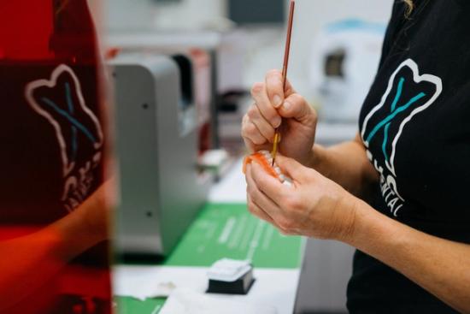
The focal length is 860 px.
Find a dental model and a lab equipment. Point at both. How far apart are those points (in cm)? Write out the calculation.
Dental model: pixel (267, 166), depth ≈ 103.0 cm
Lab equipment: pixel (155, 151), depth ≈ 130.6 cm
Offset in the image plane ≈ 15.9 cm
Depth offset = 130.6 − 103.0 = 27.6 cm
Total distance = √(offset in the image plane² + depth offset²) = √(15.9² + 27.6²) = 31.9 cm
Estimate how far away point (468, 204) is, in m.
0.977
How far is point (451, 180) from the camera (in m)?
0.975
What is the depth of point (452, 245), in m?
0.976
